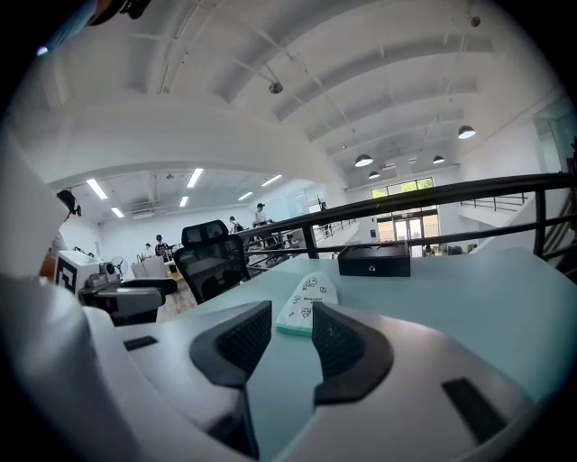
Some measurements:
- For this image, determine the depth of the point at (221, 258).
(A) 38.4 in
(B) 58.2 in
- A
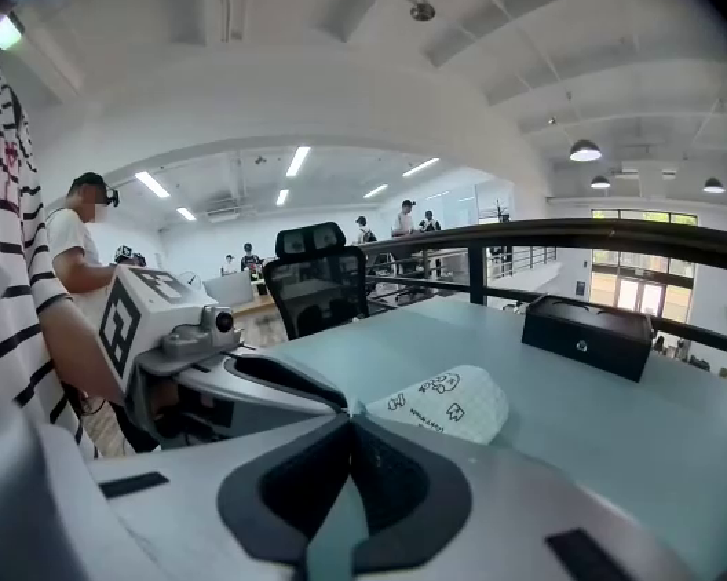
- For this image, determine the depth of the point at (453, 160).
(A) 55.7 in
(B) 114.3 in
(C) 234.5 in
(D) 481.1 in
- B
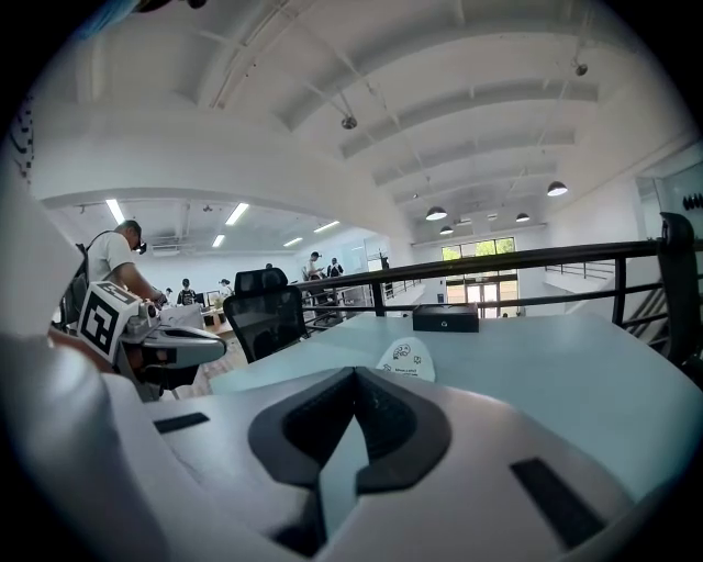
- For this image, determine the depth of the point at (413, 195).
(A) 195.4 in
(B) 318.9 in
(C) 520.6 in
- A
